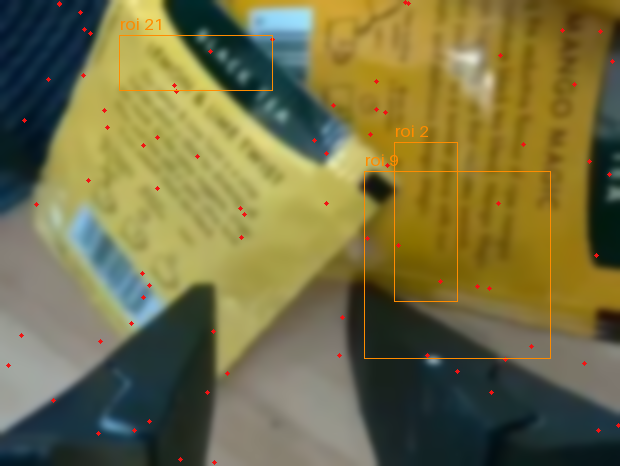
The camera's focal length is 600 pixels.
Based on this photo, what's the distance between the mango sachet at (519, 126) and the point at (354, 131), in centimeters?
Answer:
2.3 centimetres.
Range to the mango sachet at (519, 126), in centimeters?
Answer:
8.6 centimetres.
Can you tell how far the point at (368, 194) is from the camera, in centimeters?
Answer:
9.3 centimetres.
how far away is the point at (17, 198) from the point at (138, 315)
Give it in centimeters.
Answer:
4.8 centimetres.
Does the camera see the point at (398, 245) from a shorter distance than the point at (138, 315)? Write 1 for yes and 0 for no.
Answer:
1
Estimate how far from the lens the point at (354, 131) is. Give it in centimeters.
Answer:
9.4 centimetres.
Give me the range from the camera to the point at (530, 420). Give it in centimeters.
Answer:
6.5 centimetres.
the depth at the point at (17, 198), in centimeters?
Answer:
13.8 centimetres.
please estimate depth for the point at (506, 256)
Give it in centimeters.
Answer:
9.1 centimetres.
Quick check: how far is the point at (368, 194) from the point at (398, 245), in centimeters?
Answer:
1.0 centimetres.
